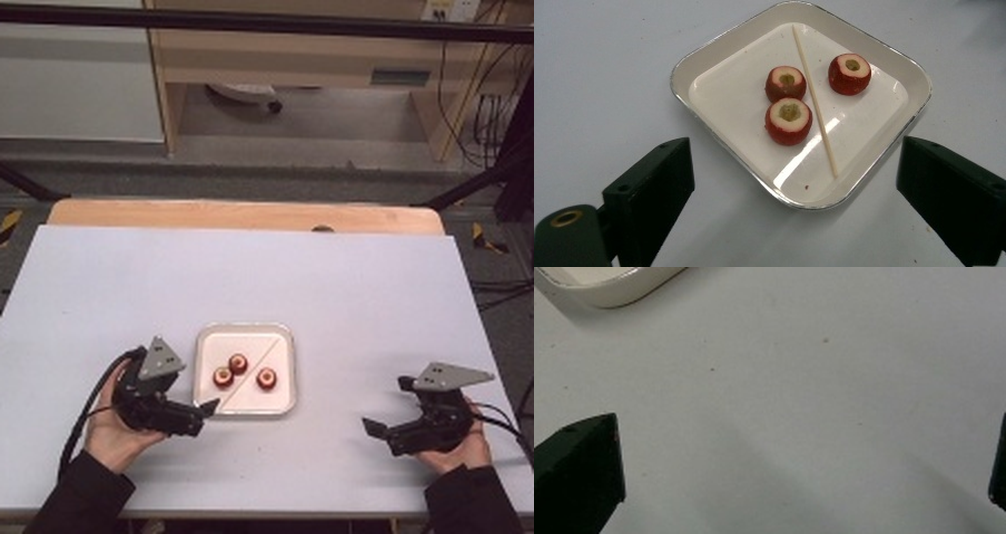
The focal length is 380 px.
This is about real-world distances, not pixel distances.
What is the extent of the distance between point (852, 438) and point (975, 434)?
39 mm

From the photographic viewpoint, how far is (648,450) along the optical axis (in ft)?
0.445

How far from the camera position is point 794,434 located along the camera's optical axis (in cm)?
13.1

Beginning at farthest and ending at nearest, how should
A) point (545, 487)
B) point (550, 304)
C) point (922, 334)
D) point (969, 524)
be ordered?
point (550, 304)
point (922, 334)
point (969, 524)
point (545, 487)

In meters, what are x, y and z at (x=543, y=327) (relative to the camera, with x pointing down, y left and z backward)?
(-0.035, 0.110, -0.184)

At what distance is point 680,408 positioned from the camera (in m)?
0.144

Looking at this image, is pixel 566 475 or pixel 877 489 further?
pixel 877 489

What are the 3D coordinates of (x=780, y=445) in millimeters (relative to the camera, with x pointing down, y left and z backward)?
(15, -4, -129)

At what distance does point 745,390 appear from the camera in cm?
14.5

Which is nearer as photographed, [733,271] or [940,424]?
[940,424]

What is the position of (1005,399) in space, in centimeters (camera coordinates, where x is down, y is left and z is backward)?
(0.0, -7.9, -12.7)

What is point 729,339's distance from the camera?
0.161 meters

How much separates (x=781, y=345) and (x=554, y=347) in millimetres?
106

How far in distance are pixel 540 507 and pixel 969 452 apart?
115 millimetres

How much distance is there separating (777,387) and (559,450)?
85 millimetres

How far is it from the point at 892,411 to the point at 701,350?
3.17 inches

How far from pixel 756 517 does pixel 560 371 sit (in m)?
0.110

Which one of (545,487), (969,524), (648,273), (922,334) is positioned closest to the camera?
(545,487)

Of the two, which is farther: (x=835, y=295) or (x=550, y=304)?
(x=550, y=304)

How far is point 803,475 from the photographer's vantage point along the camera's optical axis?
0.401ft

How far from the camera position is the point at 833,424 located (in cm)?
13.1

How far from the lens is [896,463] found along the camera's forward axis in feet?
0.394

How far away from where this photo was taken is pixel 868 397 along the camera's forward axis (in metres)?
0.135
